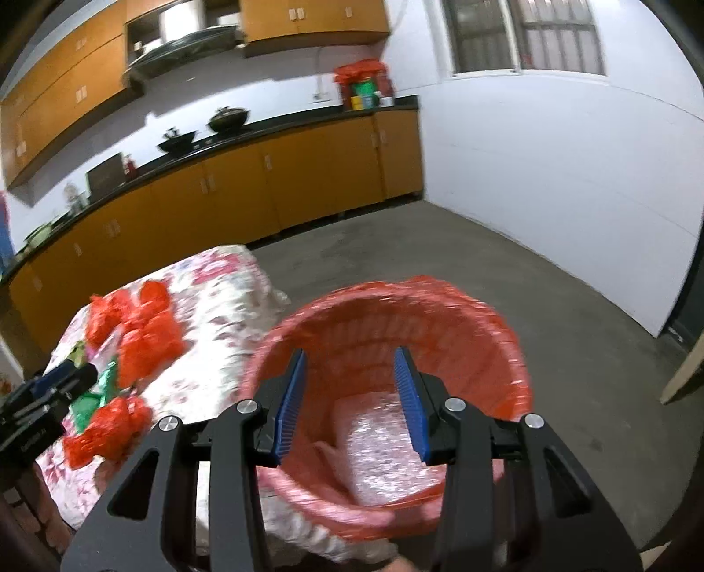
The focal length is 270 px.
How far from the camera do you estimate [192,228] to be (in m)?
1.51

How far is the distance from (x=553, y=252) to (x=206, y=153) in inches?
79.76

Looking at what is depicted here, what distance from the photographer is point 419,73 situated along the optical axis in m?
1.44

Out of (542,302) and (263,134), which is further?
(263,134)

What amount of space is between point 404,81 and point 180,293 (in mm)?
2106

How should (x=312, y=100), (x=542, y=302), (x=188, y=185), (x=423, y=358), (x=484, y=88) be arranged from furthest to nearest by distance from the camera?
(x=312, y=100), (x=188, y=185), (x=484, y=88), (x=542, y=302), (x=423, y=358)

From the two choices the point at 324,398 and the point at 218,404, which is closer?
the point at 218,404

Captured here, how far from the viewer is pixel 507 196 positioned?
127.0 centimetres

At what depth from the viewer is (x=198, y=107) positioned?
152.1 cm

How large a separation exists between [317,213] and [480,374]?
5.599 ft

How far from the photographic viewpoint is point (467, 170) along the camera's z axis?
149.6 cm

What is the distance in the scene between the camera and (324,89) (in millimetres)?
1818

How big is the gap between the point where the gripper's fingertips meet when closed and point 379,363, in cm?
25.8

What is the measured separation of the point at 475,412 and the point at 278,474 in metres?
0.18

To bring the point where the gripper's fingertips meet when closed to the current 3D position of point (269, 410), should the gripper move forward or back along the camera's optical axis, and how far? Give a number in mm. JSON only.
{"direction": "back", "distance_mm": 51}

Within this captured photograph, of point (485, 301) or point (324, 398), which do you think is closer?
point (324, 398)

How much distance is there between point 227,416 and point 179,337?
297 mm

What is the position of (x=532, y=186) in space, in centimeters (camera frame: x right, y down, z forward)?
(91.5, -50.4, 108.1)

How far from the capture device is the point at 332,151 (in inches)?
64.00

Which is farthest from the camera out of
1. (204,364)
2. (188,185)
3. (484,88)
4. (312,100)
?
(312,100)

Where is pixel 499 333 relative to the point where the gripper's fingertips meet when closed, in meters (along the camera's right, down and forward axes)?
(0.153, 0.013, 0.121)

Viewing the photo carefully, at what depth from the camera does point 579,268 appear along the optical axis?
3.129ft

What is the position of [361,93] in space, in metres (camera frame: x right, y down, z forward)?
(0.076, -1.523, 1.761)

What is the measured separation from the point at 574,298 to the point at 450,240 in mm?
771

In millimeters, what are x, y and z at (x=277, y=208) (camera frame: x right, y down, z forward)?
(-481, -509, 1683)

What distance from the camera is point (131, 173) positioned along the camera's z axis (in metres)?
1.48

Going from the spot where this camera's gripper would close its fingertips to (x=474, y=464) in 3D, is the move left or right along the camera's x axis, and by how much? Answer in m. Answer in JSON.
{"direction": "right", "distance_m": 0.030}
